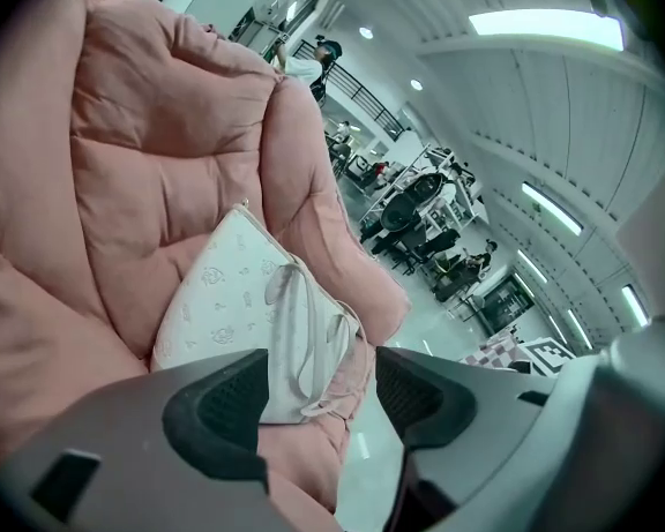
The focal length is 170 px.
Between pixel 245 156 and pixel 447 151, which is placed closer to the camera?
pixel 245 156

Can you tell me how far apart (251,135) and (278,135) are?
2.69 inches

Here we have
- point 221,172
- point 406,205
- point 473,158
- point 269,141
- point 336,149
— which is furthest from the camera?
point 336,149

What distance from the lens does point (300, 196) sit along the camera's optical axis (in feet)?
1.35

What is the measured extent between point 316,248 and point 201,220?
0.26 metres

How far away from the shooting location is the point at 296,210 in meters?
0.42

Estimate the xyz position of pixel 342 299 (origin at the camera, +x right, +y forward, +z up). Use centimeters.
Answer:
(2.4, 42.4, -8.2)

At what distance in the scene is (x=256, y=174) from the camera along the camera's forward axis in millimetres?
354

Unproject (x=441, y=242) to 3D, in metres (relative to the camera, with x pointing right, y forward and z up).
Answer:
(1.907, 2.803, 0.399)

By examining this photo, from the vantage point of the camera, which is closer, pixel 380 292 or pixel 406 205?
pixel 380 292

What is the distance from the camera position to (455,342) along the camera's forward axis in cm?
269.9

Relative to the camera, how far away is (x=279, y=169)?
366 millimetres

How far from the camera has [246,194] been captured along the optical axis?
0.33 meters

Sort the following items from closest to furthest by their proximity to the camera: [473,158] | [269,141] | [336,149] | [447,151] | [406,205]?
[269,141]
[406,205]
[447,151]
[473,158]
[336,149]

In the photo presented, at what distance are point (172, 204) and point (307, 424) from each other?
0.48 m

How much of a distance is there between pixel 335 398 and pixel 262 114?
0.67 metres

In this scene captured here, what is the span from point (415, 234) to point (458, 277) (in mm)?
1585

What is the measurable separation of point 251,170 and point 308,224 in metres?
0.18

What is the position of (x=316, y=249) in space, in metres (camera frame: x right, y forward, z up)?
(-0.037, 0.419, 0.039)

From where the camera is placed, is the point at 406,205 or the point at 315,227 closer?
the point at 315,227

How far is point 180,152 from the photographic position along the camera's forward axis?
198mm

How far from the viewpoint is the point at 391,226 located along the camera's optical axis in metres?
2.00

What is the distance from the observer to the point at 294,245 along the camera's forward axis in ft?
1.40
